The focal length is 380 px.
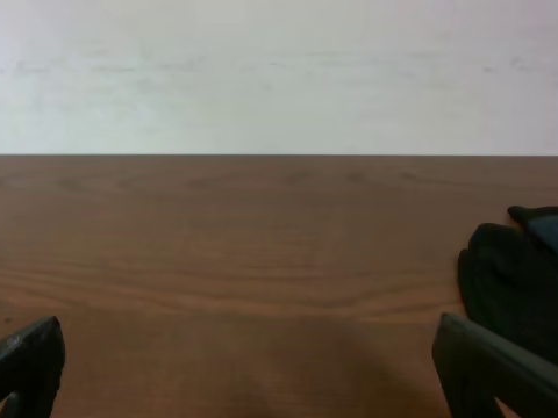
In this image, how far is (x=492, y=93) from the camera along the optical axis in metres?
0.543

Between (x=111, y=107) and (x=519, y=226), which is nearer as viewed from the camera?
(x=519, y=226)

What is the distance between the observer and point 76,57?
0.525 meters

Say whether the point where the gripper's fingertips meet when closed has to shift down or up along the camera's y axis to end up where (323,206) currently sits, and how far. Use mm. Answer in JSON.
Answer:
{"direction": "up", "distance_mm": 38}

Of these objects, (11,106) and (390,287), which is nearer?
(390,287)

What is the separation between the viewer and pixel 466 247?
15.96 inches

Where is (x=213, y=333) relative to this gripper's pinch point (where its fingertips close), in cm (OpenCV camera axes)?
(-4.5, 6.6, 20.6)

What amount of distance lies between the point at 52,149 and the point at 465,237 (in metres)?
0.620

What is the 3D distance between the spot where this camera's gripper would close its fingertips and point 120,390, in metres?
0.212

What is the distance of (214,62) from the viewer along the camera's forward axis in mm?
527

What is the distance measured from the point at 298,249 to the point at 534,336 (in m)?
0.205

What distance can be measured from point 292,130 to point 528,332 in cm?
38.7

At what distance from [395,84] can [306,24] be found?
5.86 inches

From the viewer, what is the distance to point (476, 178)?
539 millimetres

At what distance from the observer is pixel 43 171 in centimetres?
55.3

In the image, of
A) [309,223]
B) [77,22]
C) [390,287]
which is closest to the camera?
[390,287]

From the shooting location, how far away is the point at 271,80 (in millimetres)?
539

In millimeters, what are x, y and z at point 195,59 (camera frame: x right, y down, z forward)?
(-119, -213, 526)

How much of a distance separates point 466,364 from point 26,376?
9.6 centimetres

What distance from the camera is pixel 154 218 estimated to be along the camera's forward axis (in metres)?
0.441

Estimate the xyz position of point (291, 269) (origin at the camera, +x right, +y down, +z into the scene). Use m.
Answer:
(0.011, 0.059, 0.369)

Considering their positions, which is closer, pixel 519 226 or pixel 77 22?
pixel 519 226

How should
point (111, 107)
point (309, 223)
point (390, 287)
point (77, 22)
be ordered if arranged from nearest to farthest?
point (390, 287), point (309, 223), point (77, 22), point (111, 107)

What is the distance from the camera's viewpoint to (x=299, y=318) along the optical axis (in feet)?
1.042

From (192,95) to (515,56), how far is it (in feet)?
1.444

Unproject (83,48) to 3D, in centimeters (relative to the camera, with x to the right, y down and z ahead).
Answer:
(-28.3, -23.3, 51.8)

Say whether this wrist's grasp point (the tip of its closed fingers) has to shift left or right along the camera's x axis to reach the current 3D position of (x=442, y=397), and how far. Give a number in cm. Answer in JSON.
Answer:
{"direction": "right", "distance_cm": 11.8}
